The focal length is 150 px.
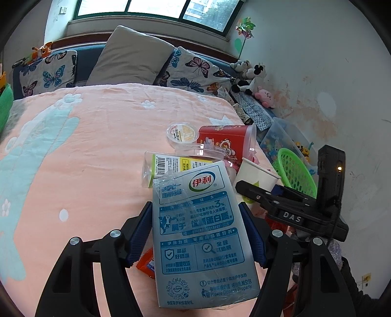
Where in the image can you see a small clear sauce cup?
(182, 134)

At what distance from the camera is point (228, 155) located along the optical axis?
0.282 m

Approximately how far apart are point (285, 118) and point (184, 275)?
1337mm

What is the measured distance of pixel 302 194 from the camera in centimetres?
19.5

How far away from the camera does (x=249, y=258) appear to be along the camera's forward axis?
69 millimetres

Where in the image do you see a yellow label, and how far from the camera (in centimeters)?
(171, 165), 21.7 centimeters

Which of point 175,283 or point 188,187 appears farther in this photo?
point 188,187

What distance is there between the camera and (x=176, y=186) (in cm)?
11.9

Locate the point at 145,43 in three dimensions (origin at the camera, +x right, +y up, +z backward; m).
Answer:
(-0.345, 0.862, -0.749)

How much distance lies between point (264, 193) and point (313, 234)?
0.272 feet

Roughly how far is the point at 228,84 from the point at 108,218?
52.70 inches

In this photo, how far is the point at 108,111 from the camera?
0.318 m

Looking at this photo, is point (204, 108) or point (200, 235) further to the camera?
point (204, 108)

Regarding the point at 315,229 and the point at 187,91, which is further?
the point at 187,91

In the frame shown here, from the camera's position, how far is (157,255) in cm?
8.4

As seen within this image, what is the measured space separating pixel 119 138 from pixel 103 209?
155mm

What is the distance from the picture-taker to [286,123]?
38.66 inches

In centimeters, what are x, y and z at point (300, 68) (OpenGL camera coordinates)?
(86.5, 80.0, -80.2)

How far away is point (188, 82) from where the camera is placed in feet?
3.365
